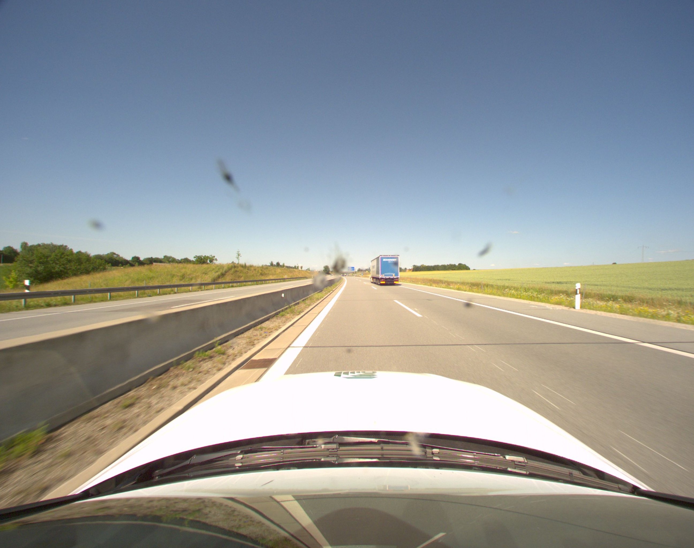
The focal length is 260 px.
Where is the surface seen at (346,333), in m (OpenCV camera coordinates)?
(-0.13, 1.57, 6.71)

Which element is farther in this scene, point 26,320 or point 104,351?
point 26,320

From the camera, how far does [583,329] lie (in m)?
6.76

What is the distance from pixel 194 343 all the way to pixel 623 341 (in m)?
8.82

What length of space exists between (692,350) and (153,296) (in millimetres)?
25080

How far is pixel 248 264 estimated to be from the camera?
191 ft

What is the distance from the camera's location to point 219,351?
4.94 m

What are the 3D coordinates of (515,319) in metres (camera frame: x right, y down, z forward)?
(5.22, 1.48, 8.31)

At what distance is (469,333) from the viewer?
6.44m

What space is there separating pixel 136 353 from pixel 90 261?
67.9 meters

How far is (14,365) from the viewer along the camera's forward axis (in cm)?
238

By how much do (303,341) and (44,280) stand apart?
202 feet

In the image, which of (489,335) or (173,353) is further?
(489,335)

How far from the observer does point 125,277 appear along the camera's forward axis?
38056mm

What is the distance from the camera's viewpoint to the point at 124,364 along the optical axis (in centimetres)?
343

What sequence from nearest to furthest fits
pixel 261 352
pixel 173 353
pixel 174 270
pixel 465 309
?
pixel 173 353 → pixel 261 352 → pixel 465 309 → pixel 174 270

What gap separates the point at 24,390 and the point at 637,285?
48.3 meters

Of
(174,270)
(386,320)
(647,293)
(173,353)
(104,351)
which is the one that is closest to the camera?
(104,351)

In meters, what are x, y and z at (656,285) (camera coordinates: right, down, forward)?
(35.96, 1.51, 30.69)

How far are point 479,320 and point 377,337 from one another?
3958 millimetres

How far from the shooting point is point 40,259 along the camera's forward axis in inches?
1656

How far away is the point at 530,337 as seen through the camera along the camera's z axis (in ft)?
19.7

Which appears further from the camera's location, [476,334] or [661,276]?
[661,276]
